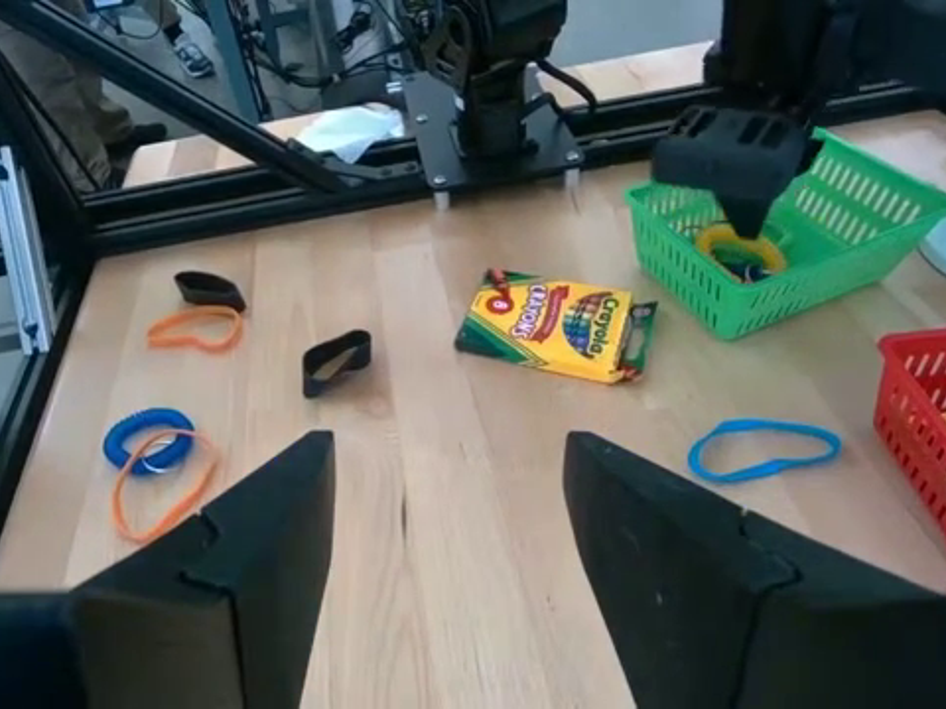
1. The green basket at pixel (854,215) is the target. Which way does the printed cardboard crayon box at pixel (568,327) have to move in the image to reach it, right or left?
Right.
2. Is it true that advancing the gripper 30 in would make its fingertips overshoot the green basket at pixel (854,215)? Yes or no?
Yes.
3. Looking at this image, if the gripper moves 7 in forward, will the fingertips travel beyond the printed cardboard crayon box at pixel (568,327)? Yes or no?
No.
